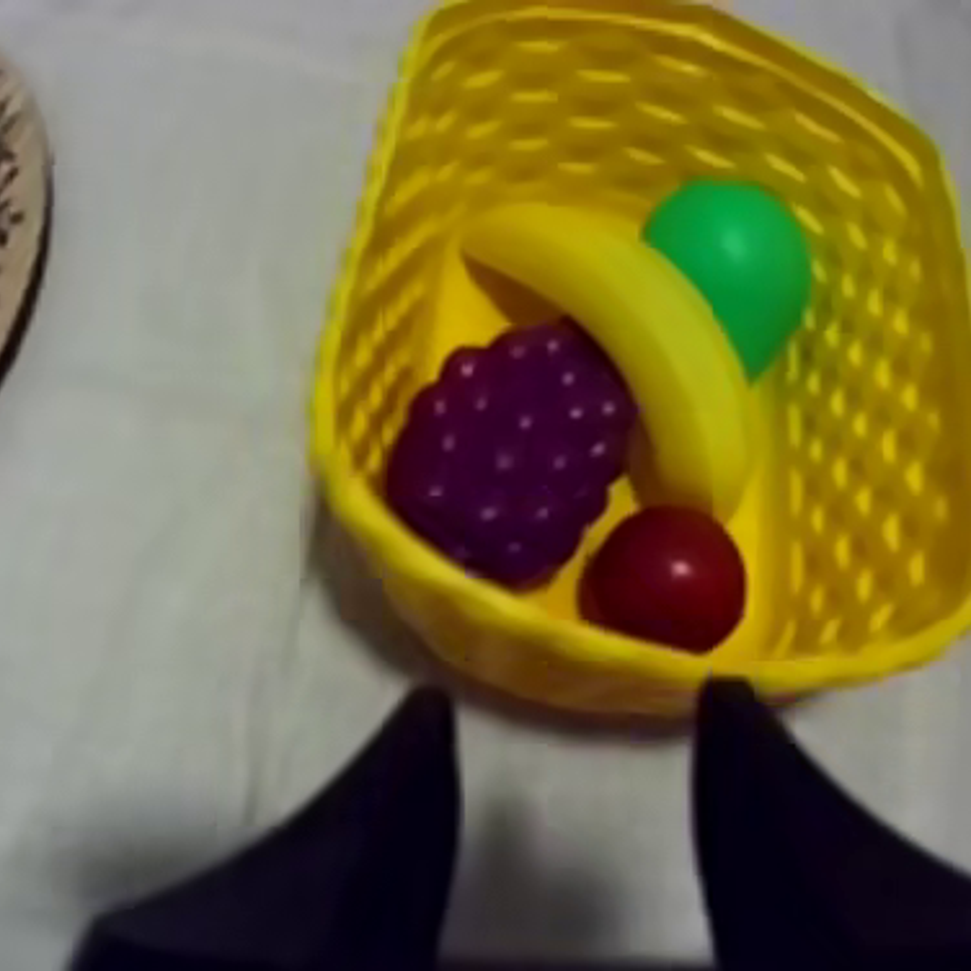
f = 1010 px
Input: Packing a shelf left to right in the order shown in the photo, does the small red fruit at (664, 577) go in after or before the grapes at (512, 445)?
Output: after
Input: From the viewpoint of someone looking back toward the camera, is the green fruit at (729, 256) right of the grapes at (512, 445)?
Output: no
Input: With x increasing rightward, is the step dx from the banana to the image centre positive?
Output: no
